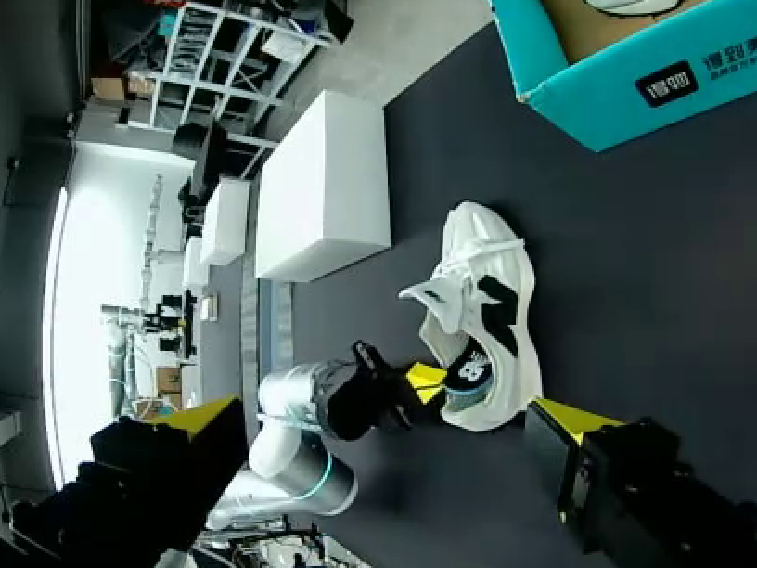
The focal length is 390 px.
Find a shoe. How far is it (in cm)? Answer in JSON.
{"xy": [475, 297], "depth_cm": 42.7}
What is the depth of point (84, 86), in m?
3.448
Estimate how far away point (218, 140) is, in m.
3.358
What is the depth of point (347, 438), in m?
0.441
